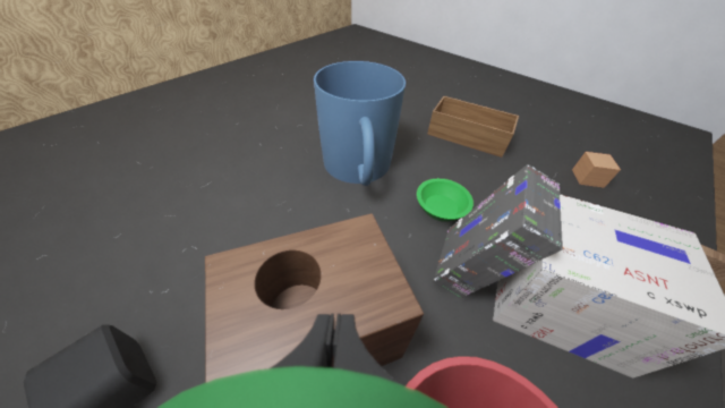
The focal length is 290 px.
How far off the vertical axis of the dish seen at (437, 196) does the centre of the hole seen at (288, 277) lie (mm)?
183
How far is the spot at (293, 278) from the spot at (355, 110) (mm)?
155
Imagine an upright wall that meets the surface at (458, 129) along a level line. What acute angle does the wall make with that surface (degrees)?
0
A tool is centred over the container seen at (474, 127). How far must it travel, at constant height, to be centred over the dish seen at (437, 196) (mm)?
153
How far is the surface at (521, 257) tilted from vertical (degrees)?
0
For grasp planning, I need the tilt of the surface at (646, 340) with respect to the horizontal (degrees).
90
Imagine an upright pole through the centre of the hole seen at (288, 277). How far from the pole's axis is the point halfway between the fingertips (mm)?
50
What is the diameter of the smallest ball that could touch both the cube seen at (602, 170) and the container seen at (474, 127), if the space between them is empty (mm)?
84
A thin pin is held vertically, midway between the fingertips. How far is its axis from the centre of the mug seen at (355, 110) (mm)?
246
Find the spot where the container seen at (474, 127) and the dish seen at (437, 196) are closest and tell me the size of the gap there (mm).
99
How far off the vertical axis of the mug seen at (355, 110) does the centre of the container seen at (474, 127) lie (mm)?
168
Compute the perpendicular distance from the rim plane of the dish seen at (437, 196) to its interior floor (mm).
14
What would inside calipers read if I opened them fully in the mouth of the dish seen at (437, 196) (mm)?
49
